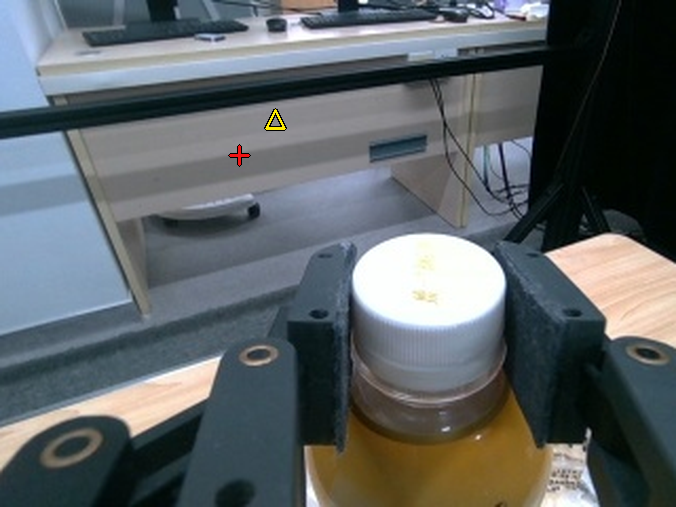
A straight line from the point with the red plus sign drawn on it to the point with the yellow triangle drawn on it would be 14.5 centimeters long.
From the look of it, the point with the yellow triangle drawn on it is 132.0 centimeters from the camera.
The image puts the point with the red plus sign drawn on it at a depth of 133.6 centimeters.
